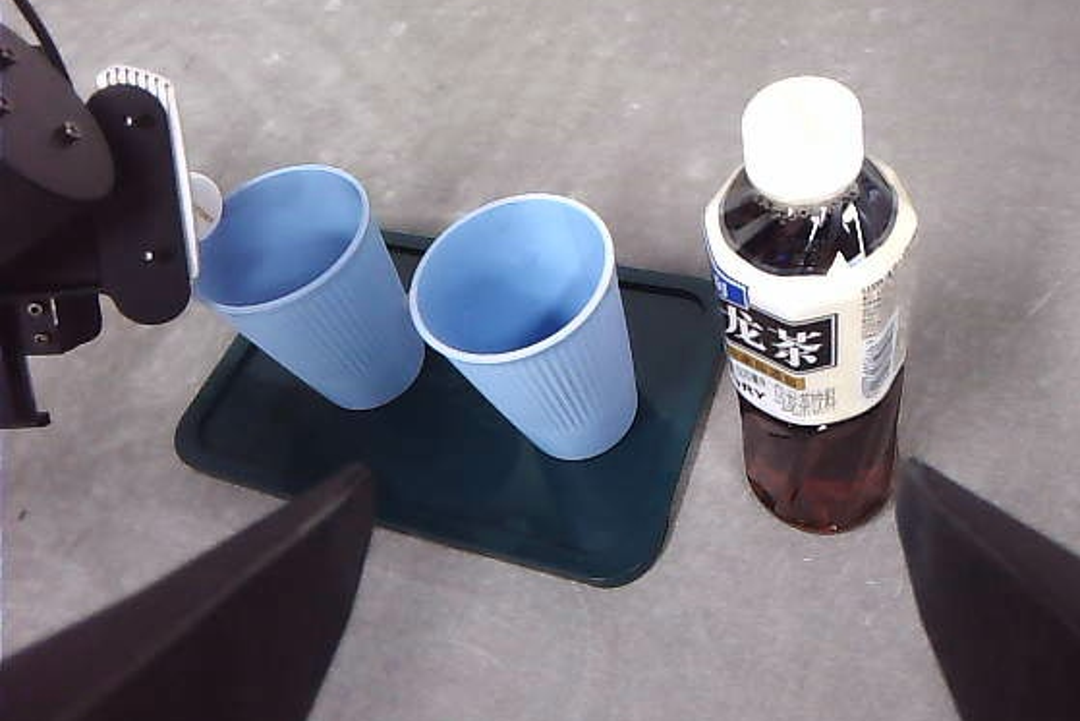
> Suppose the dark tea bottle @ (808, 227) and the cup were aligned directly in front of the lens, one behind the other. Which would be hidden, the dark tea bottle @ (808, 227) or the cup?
The cup
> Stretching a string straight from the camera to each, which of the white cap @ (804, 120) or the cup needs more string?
The cup
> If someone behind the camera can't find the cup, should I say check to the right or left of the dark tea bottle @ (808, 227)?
Left
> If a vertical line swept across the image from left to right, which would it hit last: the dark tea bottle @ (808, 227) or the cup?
The dark tea bottle
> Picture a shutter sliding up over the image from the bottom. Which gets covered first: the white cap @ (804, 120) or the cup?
The cup
